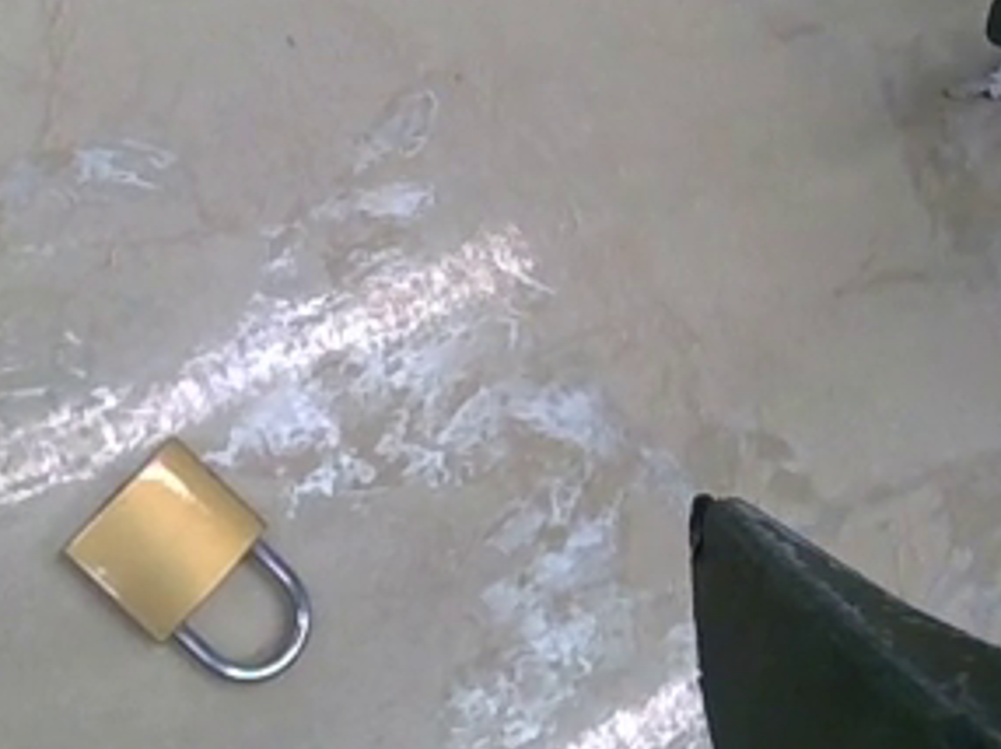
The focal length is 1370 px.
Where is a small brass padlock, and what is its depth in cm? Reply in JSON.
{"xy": [162, 547], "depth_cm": 30.9}
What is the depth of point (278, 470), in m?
0.334
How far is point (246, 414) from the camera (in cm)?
33.5
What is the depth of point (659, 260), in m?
0.379
